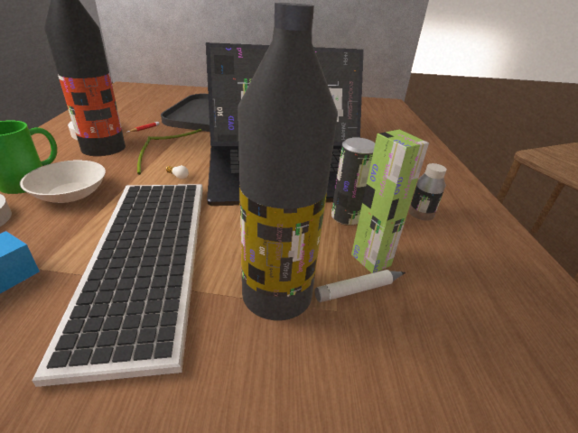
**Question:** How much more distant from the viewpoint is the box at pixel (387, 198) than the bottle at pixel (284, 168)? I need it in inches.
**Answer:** 4.9

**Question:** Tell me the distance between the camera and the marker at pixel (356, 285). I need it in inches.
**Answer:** 17.0

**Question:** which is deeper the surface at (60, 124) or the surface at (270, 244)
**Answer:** surface at (60, 124)

